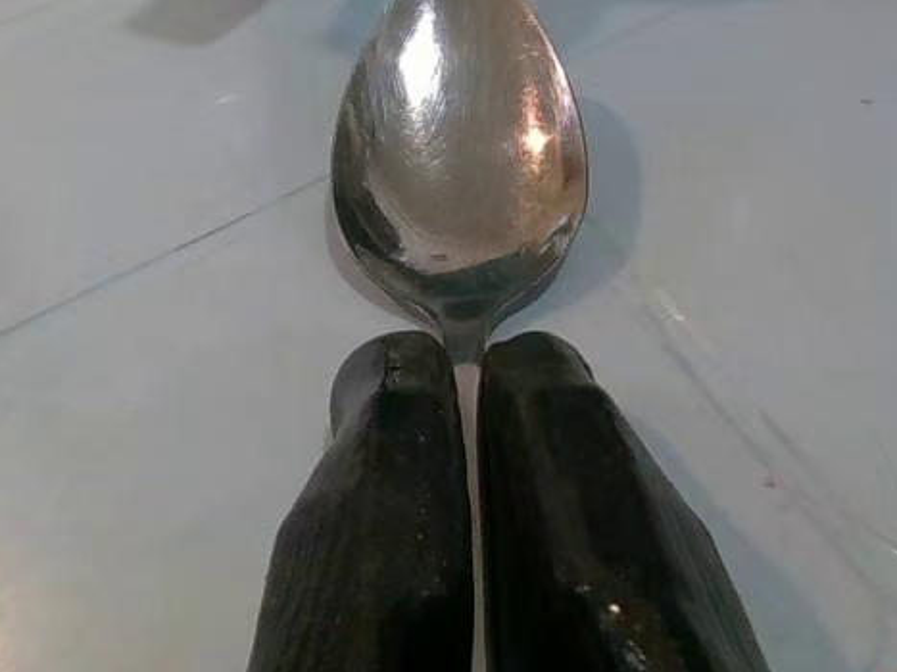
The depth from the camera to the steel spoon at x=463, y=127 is 12.3 centimeters.
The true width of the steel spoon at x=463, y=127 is 4.7 centimeters.
